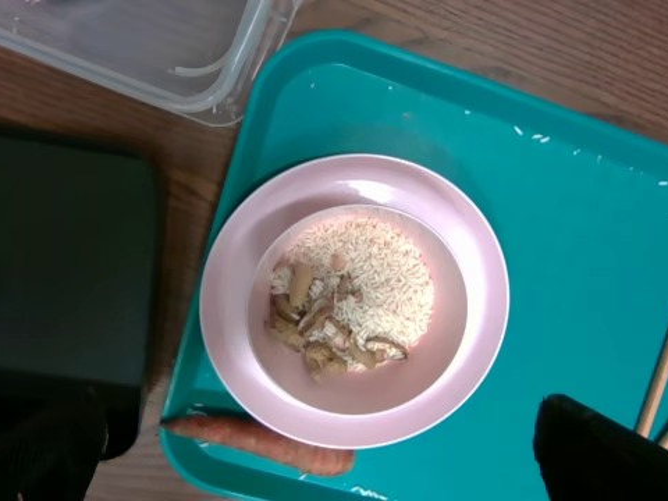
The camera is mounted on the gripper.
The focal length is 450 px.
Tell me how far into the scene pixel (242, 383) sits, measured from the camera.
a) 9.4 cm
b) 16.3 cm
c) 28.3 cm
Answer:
c) 28.3 cm
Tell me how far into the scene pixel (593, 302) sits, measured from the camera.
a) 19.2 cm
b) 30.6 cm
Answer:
b) 30.6 cm
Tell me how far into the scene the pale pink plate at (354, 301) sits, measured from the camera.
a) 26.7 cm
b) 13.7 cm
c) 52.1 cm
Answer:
a) 26.7 cm
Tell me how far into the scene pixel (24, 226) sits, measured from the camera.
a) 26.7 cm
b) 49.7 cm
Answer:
a) 26.7 cm
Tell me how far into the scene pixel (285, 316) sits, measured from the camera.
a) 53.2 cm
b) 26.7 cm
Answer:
b) 26.7 cm
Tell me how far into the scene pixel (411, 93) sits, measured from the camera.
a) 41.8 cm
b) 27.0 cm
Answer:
b) 27.0 cm
